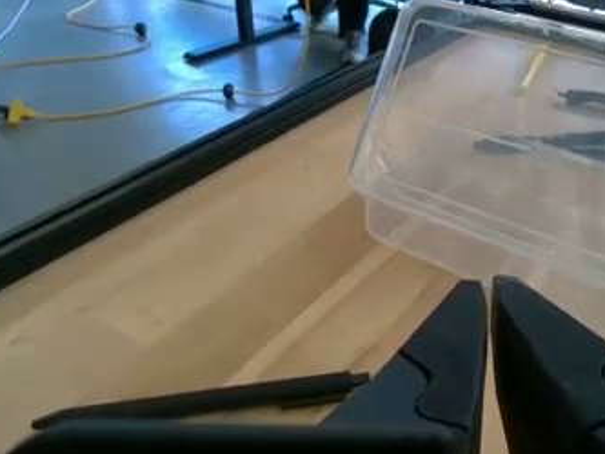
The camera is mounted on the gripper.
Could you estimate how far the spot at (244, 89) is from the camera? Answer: 253.1 centimetres
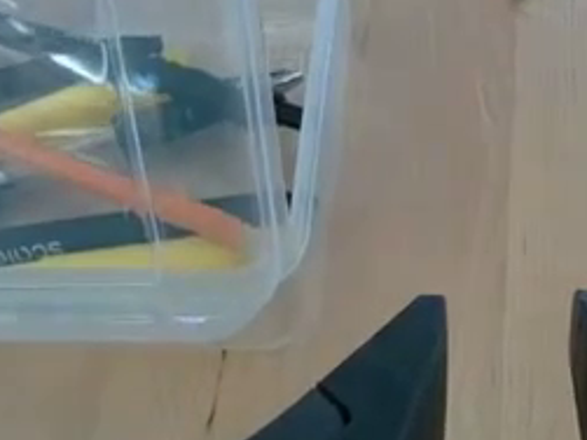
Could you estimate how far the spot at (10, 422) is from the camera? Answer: 18.7 centimetres
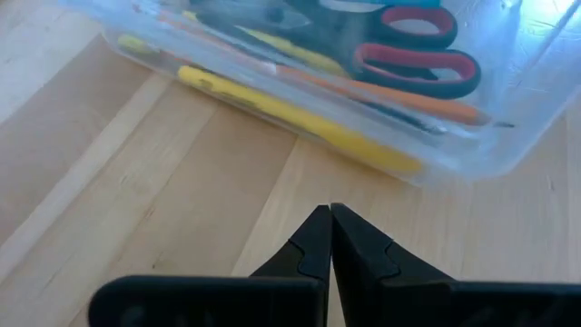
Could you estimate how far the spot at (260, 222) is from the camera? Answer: 13.2 centimetres
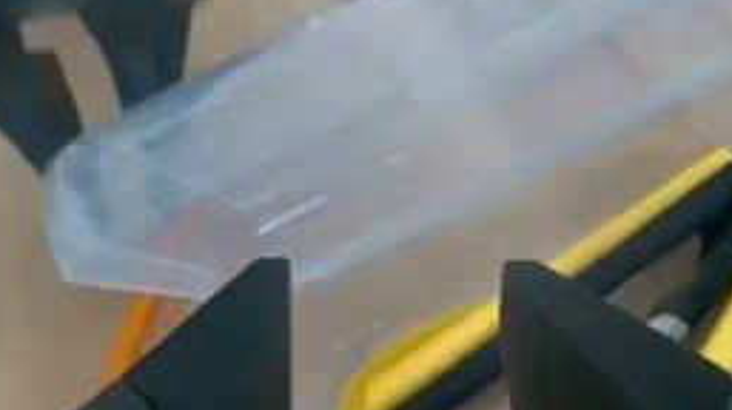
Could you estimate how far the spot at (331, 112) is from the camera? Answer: 15.4 centimetres
